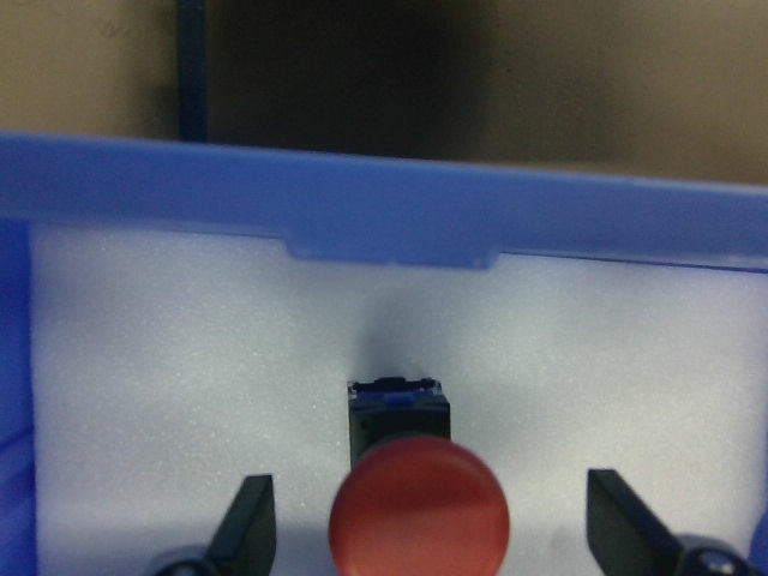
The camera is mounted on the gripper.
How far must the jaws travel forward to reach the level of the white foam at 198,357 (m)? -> about 0.03 metres
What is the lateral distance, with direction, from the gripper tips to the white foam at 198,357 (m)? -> 0.08 metres left
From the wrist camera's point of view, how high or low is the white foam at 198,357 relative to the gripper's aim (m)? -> 0.03 metres up
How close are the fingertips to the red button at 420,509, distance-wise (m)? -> about 0.03 metres
